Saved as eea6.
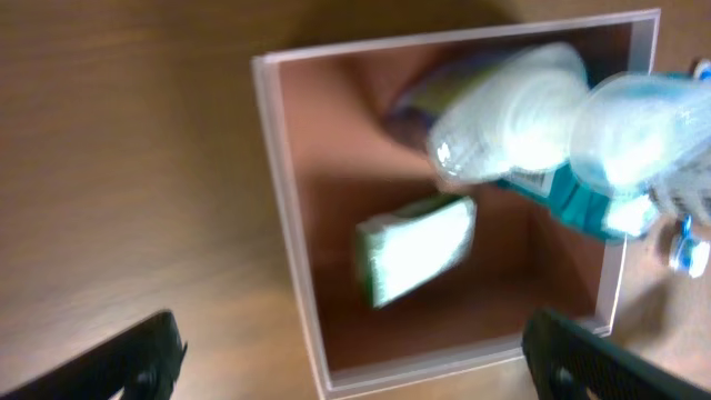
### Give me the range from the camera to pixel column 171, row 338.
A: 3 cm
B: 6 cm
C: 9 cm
C: 9 cm

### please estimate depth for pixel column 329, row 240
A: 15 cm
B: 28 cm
B: 28 cm

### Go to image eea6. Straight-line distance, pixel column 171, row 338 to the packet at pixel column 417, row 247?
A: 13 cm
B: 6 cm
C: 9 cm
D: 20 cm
D: 20 cm

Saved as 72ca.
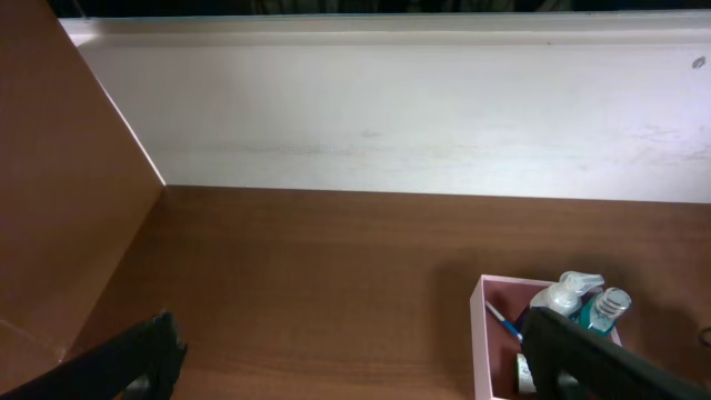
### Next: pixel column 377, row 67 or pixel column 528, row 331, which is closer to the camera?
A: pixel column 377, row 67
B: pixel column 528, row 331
B: pixel column 528, row 331

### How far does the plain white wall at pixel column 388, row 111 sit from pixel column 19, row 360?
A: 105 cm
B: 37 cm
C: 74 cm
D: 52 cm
C: 74 cm

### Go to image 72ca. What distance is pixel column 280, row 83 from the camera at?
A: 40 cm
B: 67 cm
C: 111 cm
B: 67 cm

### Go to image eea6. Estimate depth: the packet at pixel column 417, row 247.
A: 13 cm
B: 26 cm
B: 26 cm

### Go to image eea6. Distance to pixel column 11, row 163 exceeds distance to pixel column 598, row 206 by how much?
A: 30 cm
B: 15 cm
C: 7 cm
C: 7 cm

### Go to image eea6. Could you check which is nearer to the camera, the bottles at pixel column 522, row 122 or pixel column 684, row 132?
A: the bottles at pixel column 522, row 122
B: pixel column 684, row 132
B: pixel column 684, row 132

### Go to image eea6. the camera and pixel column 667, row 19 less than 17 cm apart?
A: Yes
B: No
B: No

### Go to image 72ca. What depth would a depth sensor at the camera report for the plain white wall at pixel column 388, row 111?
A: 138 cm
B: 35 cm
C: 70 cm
C: 70 cm

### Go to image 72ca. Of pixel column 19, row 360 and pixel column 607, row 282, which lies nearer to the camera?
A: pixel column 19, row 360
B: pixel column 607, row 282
A: pixel column 19, row 360

